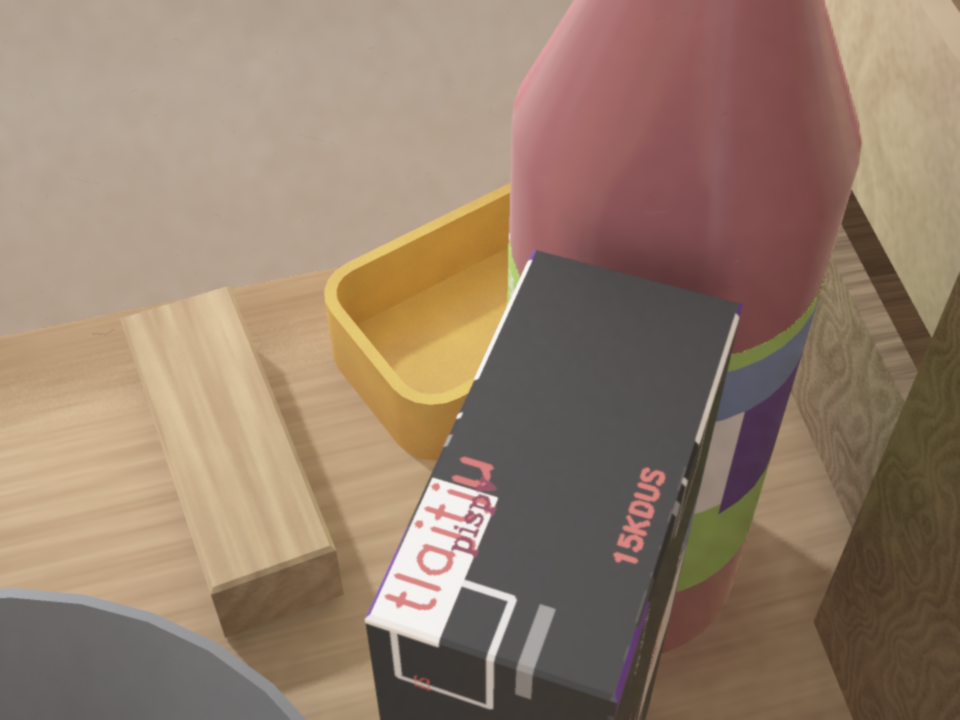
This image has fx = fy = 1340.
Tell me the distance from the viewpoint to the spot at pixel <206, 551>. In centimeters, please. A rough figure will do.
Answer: Around 40 centimetres
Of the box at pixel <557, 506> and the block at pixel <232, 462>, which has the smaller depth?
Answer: The box
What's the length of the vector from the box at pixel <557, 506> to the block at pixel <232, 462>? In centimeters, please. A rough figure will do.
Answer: Around 22 centimetres
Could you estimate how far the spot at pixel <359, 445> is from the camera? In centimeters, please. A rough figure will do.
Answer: Around 47 centimetres
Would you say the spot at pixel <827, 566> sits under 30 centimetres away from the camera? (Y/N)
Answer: N
